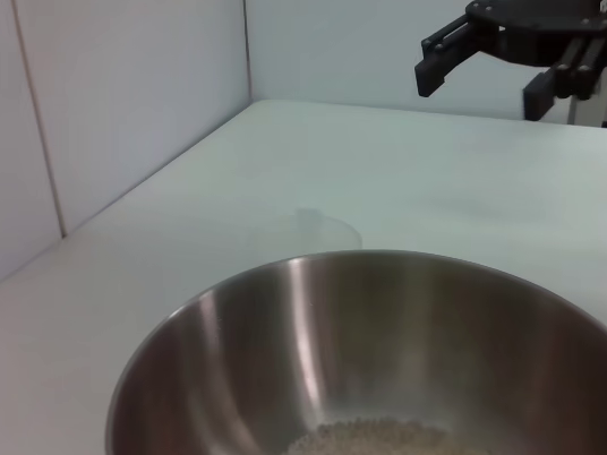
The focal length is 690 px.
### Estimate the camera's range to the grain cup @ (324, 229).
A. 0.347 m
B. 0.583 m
B

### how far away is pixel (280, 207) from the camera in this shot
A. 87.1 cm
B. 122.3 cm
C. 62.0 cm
C

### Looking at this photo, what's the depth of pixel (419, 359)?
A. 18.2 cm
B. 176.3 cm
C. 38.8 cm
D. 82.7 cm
C

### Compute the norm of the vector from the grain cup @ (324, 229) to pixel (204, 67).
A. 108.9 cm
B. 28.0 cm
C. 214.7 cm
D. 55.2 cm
B

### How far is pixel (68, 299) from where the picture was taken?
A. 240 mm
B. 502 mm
B

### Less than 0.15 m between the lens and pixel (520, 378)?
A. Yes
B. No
B

